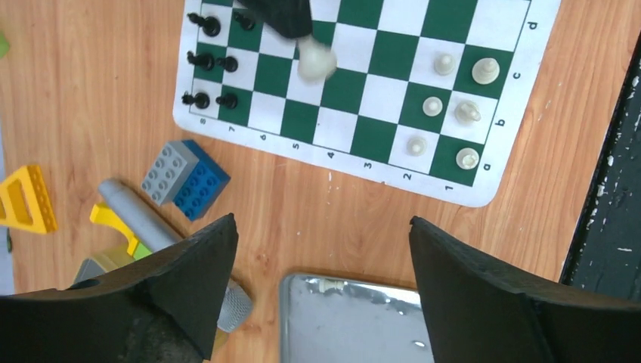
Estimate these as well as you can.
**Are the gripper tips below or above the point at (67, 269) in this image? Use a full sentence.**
The gripper tips appear above the point at (67, 269) in the image.

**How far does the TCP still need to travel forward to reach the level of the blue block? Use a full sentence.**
Ignoring sideways offset, the blue block is ahead of the fingertips along the gripper's pointing direction by 131mm.

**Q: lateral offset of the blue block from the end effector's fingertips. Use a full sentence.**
Centering the tool tip on the blue block calls for a sideways translation of 131mm to the left.

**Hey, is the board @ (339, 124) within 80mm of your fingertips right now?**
No.

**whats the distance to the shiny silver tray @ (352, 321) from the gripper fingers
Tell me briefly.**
Distance from the fingertips to the shiny silver tray: 226mm.

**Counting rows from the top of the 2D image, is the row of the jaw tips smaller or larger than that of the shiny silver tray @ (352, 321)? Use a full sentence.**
The row number is smaller for the jaw tips.

